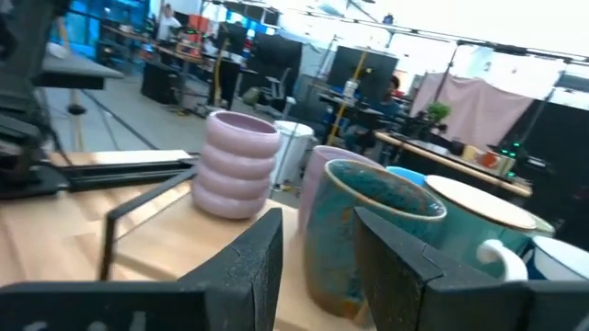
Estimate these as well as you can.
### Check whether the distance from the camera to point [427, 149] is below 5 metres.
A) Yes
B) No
A)

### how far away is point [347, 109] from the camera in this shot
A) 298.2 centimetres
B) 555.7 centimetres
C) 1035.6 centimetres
A)

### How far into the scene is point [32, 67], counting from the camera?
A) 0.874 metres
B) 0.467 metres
B)

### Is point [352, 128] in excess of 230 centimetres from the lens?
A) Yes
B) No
A)

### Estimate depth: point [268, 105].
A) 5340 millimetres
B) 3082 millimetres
A)

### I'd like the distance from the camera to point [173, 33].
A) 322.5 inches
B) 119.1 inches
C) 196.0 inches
C)

